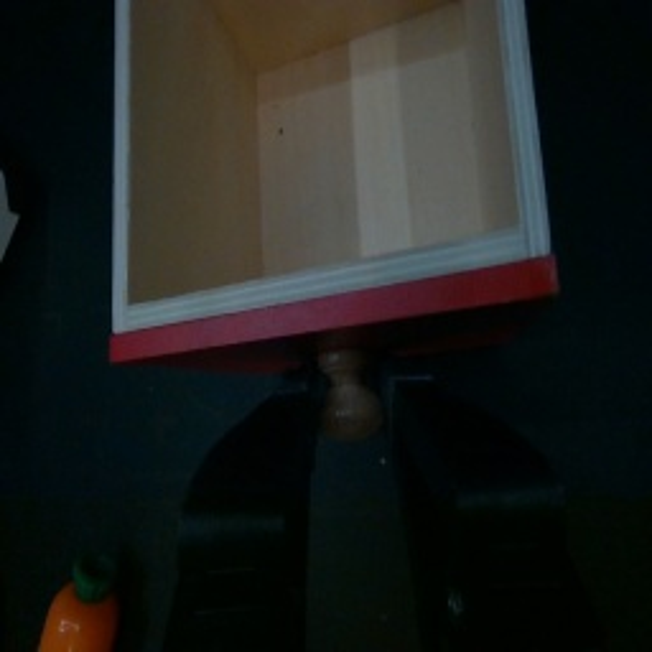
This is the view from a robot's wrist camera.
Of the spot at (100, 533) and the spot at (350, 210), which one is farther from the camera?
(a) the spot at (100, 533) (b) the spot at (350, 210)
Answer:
a
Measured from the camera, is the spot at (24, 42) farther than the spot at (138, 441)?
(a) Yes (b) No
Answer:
a
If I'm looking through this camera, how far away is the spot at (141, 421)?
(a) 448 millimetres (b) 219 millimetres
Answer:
b
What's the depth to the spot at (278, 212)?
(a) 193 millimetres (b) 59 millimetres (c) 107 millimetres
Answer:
a
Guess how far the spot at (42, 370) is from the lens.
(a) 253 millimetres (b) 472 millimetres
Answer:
a
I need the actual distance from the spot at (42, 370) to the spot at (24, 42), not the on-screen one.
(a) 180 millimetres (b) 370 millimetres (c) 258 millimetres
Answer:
a
